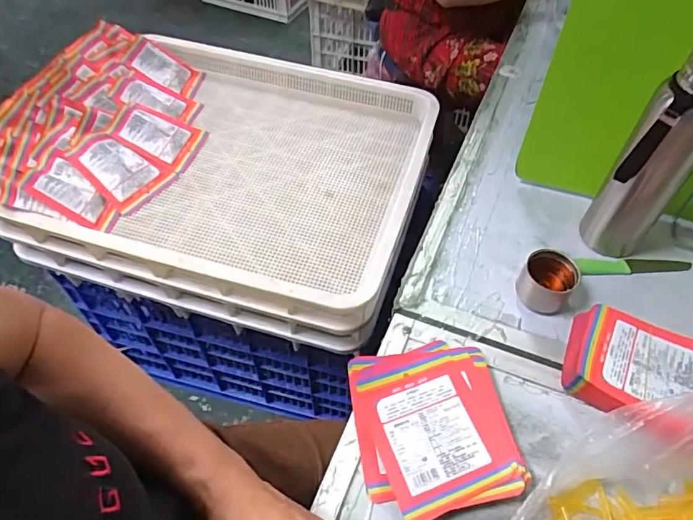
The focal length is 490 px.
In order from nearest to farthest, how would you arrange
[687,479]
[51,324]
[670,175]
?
1. [51,324]
2. [687,479]
3. [670,175]

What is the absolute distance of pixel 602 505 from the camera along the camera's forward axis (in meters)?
0.448

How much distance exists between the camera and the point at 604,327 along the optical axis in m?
0.534

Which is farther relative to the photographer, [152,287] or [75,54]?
[75,54]

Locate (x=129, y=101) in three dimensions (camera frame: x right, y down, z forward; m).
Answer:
(-0.372, -0.272, 0.866)

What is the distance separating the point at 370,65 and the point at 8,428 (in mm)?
1215

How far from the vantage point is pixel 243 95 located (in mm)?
976

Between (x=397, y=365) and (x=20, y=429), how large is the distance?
0.348 meters

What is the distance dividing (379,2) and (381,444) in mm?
968

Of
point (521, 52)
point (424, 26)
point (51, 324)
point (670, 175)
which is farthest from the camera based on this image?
point (424, 26)

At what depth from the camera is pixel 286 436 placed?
59.3cm

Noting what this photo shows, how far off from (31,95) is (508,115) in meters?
0.772

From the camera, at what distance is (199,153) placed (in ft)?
2.890

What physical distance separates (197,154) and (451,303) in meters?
0.540

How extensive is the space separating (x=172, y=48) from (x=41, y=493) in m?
0.962

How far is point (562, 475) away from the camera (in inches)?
17.41

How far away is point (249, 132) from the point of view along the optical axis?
92.1 centimetres

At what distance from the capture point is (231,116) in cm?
93.8

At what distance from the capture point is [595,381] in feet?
1.616

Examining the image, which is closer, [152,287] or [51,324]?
[51,324]

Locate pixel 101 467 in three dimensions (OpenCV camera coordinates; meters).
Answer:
(-0.125, 0.107, 0.259)

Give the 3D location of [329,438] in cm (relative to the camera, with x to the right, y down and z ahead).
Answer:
(-2.0, 21.4, 59.5)
